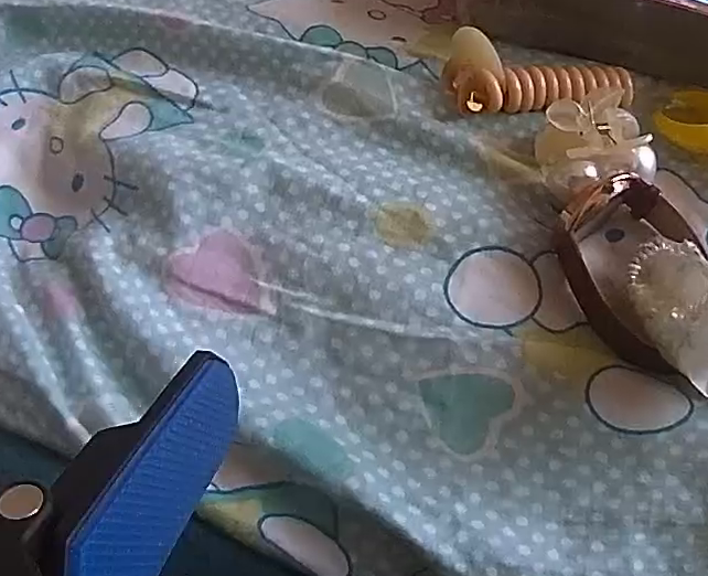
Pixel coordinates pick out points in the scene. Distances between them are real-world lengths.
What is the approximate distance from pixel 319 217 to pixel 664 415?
5.10 inches

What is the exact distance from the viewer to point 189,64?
0.27 metres

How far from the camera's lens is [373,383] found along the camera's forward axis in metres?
0.21

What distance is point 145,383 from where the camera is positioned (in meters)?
0.20

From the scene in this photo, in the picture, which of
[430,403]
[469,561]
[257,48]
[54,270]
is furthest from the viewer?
[257,48]

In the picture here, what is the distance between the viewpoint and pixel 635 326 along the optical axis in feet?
0.69

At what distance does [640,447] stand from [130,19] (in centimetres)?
25.7

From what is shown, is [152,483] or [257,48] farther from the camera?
[257,48]

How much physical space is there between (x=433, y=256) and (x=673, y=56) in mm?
138

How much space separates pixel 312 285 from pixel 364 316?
2.0cm

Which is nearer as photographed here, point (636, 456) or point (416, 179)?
point (636, 456)

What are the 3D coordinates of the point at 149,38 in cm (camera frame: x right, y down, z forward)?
(-9.2, -10.1, 26.9)

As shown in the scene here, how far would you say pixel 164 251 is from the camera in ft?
0.75

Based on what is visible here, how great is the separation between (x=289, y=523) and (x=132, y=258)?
0.10 metres

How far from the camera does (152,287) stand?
0.22 metres

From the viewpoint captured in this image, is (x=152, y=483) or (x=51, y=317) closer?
(x=152, y=483)

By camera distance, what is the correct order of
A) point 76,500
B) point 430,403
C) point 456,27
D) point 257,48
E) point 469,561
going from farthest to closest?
point 456,27, point 257,48, point 430,403, point 469,561, point 76,500

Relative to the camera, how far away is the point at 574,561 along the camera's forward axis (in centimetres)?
18.1

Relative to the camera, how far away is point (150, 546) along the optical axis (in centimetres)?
8.9

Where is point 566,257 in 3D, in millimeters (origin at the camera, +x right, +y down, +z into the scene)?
(71, -10, 220)

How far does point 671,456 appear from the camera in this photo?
188mm

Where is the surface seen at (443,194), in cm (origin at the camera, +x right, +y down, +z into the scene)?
(3.1, -3.3, 23.5)

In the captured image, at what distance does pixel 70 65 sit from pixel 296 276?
0.14 meters
